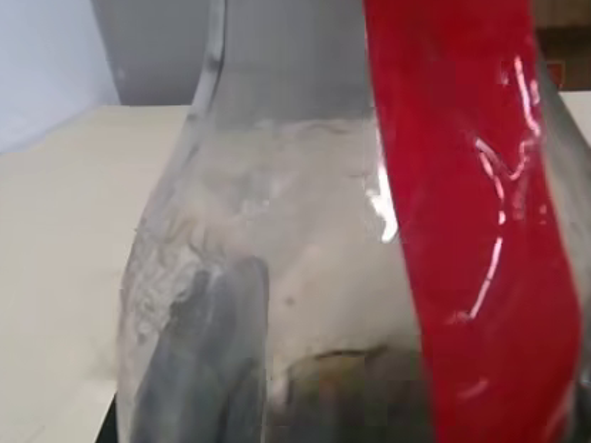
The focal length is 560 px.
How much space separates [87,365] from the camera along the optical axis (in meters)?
0.314

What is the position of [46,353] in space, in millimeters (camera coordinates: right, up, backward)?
(-143, -77, -329)

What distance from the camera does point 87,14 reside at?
2.671 ft

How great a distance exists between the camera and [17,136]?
721mm

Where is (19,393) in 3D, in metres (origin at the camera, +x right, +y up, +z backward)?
(-0.146, -0.092, -0.302)

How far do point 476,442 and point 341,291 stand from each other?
0.022m

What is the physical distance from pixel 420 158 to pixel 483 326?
0.020m

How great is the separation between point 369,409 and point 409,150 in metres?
0.030

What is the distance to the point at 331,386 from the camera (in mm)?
63

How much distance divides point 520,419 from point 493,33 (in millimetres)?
45

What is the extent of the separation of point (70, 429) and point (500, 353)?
0.264 m

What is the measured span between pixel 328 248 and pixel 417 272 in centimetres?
1.1

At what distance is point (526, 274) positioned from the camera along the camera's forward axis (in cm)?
6.2

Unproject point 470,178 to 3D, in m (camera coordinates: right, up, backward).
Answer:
(0.020, 0.005, -0.064)

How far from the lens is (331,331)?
6.5 cm

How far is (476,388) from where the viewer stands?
0.199 ft

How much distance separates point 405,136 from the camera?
6.7cm

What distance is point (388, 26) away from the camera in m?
0.067
